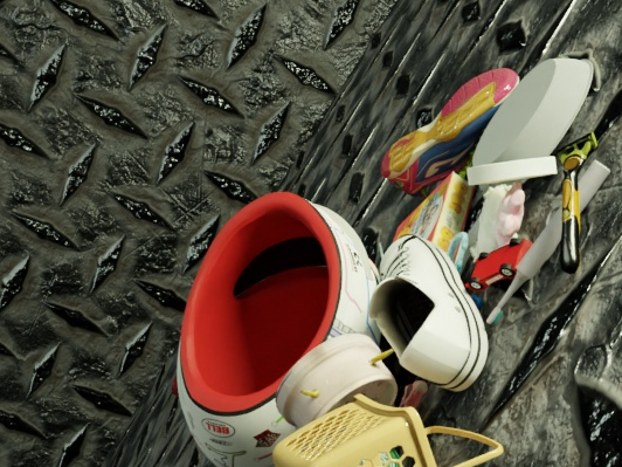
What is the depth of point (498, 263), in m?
1.075
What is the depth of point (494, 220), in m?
1.111
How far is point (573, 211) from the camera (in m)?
0.978
